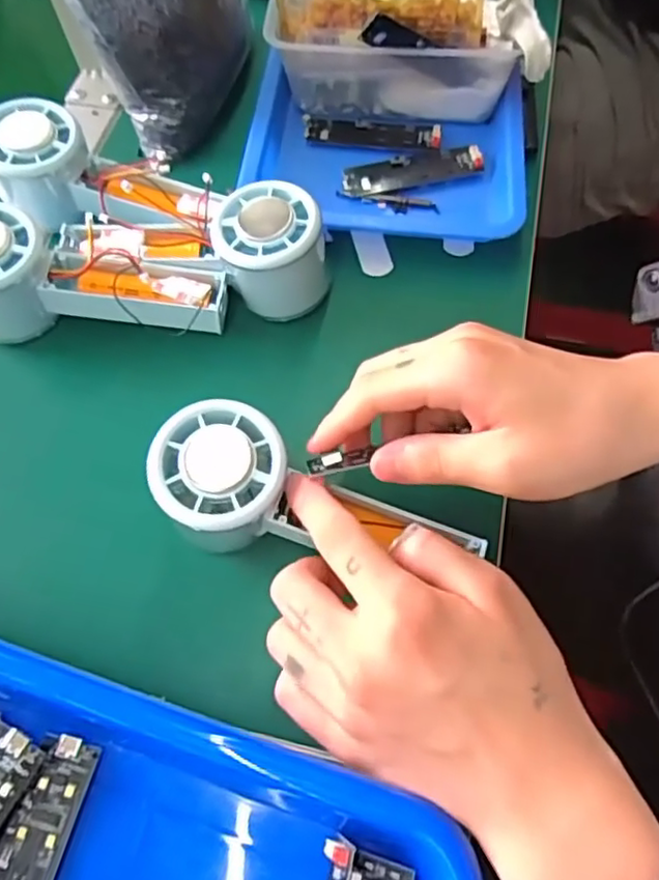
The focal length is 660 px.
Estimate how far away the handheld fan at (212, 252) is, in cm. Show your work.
Edges: (54, 252), (328, 269)
Real span ≈ 15.4 cm
Span in pixels = sqrt((328 - 54)^2 + (269 - 252)^2) = 275 px
Depth = focal length * real span / span in pixels = 660 * 15.4 / 275 = 37.0 cm
